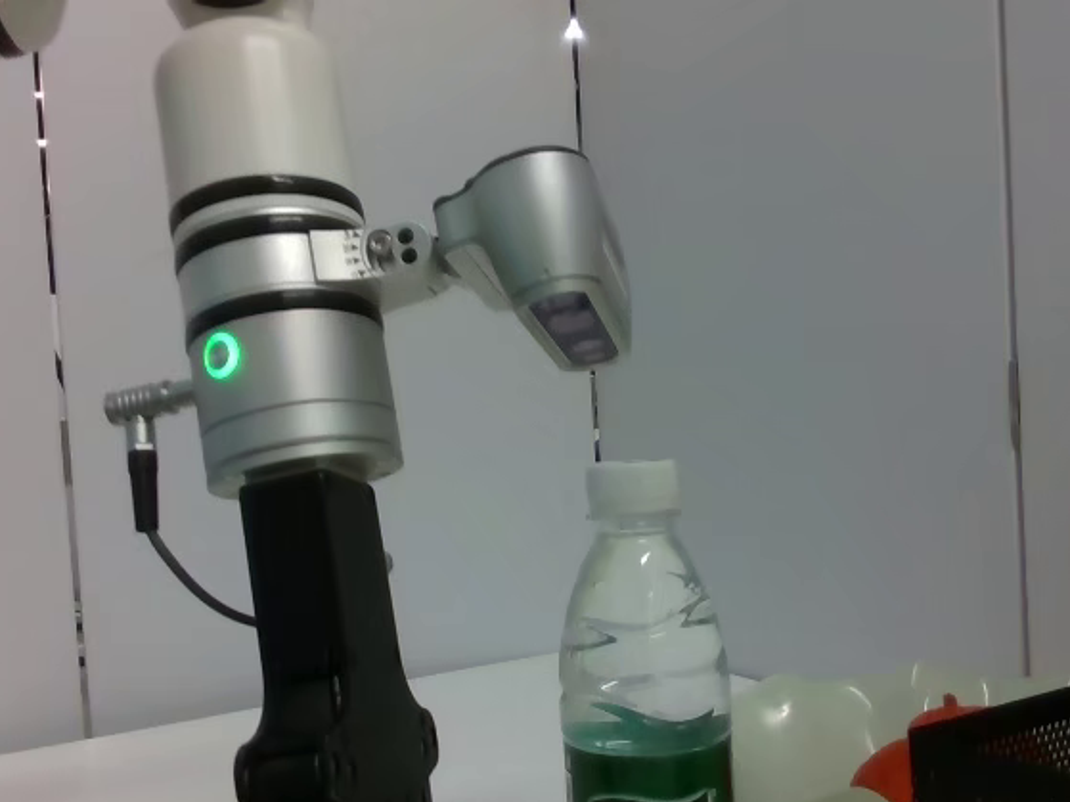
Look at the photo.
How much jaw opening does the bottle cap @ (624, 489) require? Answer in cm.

1.8 centimetres

